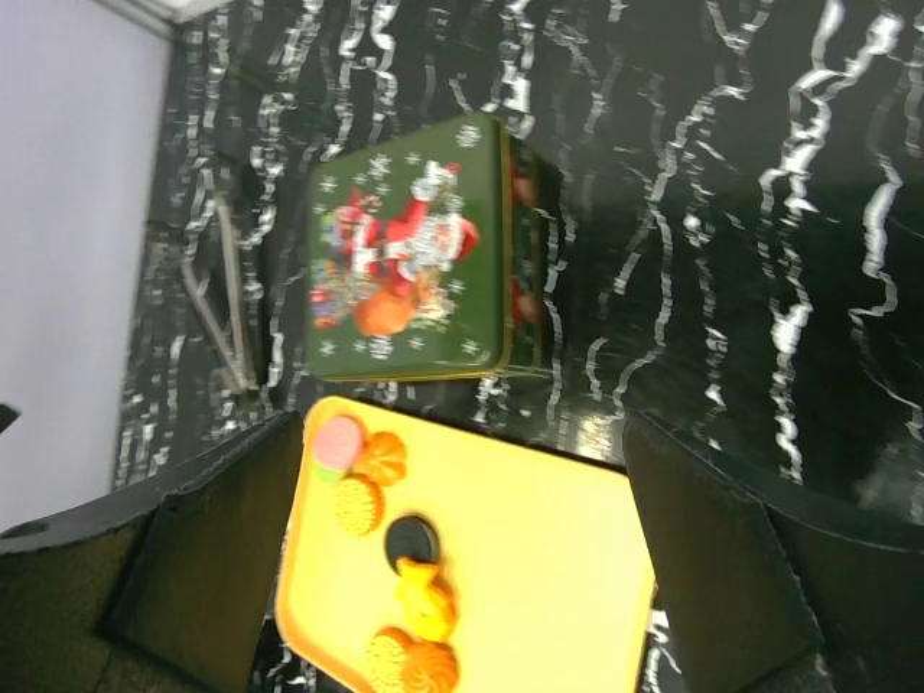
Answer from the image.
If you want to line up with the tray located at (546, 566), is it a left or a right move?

right

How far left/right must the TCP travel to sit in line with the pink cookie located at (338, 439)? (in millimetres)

left by 104 millimetres

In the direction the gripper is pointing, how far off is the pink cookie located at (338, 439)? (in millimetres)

165 millimetres

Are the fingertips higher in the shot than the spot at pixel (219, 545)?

yes

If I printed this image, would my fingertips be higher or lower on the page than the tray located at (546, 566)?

higher

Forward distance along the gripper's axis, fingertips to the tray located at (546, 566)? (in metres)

0.050 metres

